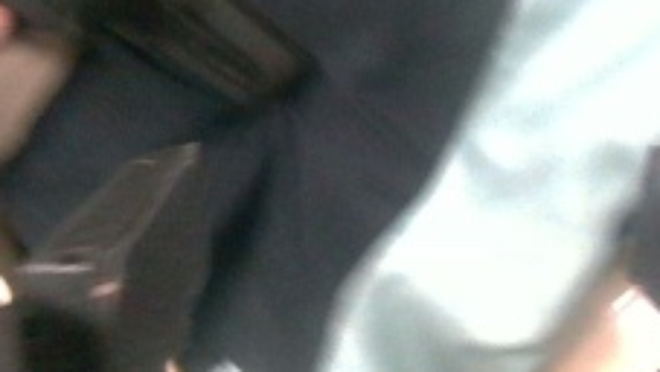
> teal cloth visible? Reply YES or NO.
YES
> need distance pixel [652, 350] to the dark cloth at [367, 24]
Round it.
approximately 11 cm
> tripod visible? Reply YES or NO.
NO
